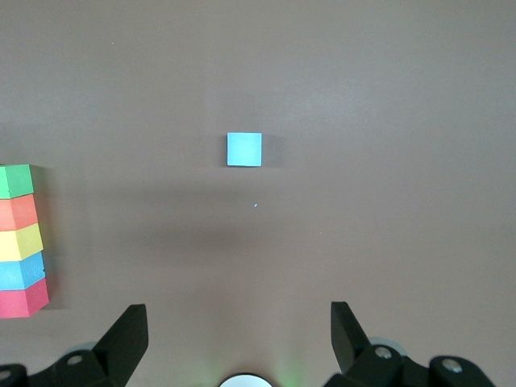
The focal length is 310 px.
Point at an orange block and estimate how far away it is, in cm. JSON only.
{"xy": [18, 215], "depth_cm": 59.6}
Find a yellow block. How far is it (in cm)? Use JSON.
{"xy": [20, 243], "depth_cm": 60.0}
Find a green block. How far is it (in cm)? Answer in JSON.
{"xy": [14, 176], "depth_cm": 58.5}
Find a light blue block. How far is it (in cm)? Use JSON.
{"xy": [244, 145], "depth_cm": 55.6}
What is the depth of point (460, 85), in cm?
58.5
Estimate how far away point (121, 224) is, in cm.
64.8
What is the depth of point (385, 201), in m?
0.627
